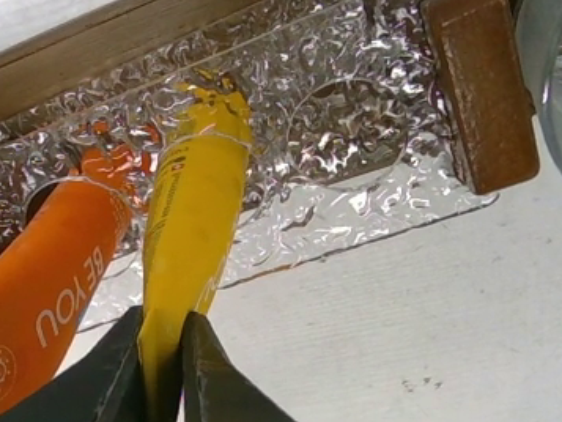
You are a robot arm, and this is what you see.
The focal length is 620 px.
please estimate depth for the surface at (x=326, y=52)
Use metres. 0.179 m.
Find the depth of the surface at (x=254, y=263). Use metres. 0.209 m.
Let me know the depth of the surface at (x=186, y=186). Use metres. 0.165 m.
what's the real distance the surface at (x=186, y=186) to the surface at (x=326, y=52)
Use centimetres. 5.5 cm.
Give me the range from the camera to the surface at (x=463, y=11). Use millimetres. 167 mm.
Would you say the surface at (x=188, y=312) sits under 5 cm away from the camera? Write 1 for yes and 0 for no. 0
